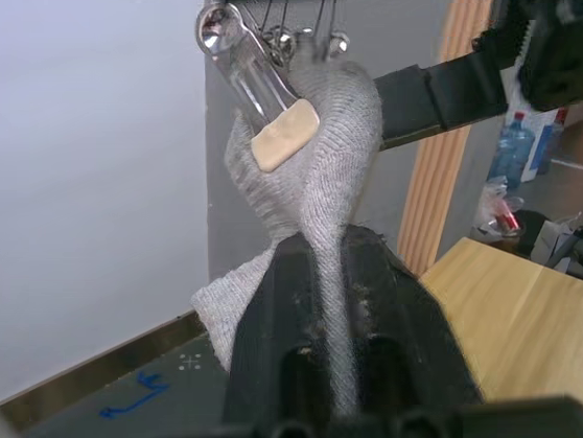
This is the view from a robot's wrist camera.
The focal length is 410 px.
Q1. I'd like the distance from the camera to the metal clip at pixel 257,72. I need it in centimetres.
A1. 11.8

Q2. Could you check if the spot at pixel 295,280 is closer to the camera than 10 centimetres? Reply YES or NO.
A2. YES

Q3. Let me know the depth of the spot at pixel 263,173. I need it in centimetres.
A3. 11.4

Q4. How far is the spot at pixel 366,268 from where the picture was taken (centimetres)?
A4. 7.6

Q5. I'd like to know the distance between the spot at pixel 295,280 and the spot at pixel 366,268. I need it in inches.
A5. 0.5

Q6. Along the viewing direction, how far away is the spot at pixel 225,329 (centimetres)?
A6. 10.3

